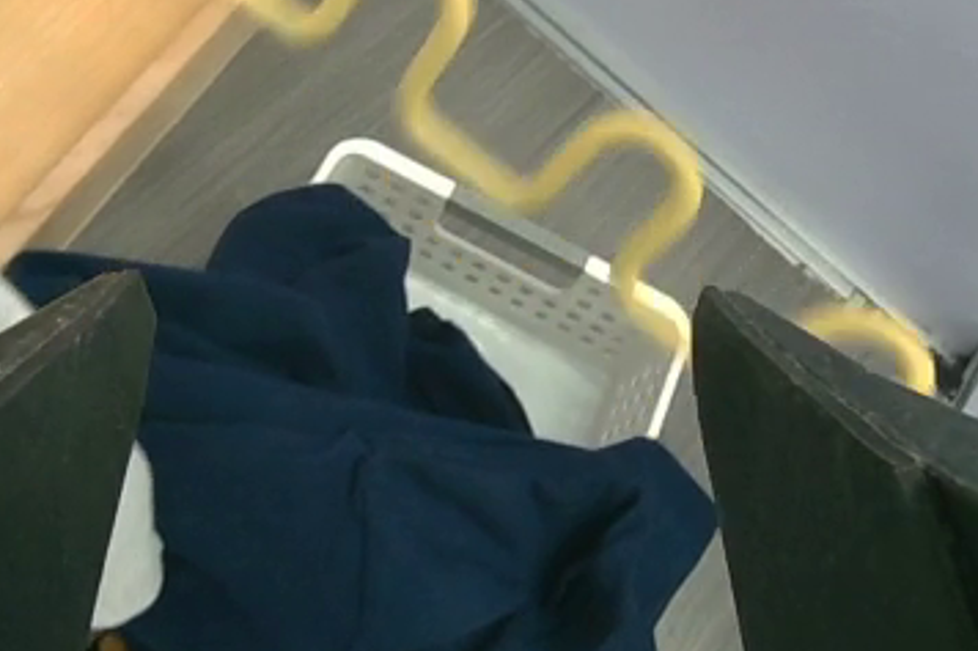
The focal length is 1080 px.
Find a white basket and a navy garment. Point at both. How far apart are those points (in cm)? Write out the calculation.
White basket: pixel (528, 298), depth ≈ 59.7 cm
Navy garment: pixel (394, 641), depth ≈ 37.9 cm
Offset across the image ≈ 11.8 cm
Depth offset = 59.7 − 37.9 = 21.8 cm
Total distance = √(offset across the image² + depth offset²) = √(11.8² + 21.8²) = 24.8 cm
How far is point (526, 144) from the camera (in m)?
0.687
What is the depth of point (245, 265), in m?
0.468
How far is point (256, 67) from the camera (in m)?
0.667
